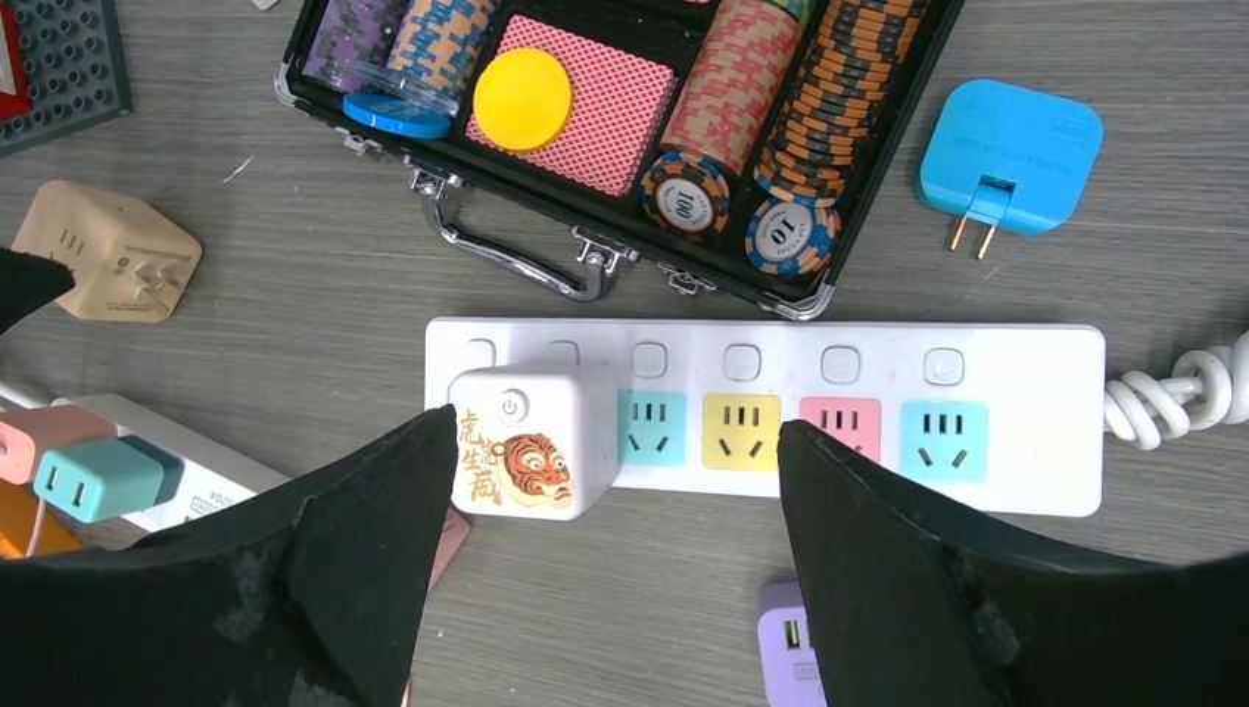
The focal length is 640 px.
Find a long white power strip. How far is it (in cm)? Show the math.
Pixel: (965, 401)
Opposite edges: (762, 495), (766, 323)
Size in pixels = √((766 - 762)² + (495 - 323)²) = 172 px
Physical size ≈ 7.6 cm
Depth = focal length · physical size / size in pixels = 640 · 7.6 / 172 = 28.3 cm
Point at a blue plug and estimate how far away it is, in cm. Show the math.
Pixel: (1017, 139)
Opposite edges: (929, 147), (1078, 197)
Size in pixels = √((1078 - 929)² + (197 - 147)²) = 157 px
Physical size ≈ 6.5 cm
Depth = focal length · physical size / size in pixels = 640 · 6.5 / 157 = 26.5 cm
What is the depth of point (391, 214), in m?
0.35
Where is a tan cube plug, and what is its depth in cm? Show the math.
Pixel: (131, 257)
Opposite edges: (73, 315), (132, 198)
Size in pixels = √((132 - 73)² + (315 - 198)²) = 131 px
Physical size ≈ 7.2 cm
Depth = focal length · physical size / size in pixels = 640 · 7.2 / 131 = 35.2 cm
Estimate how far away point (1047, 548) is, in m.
0.07
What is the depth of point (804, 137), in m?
0.27
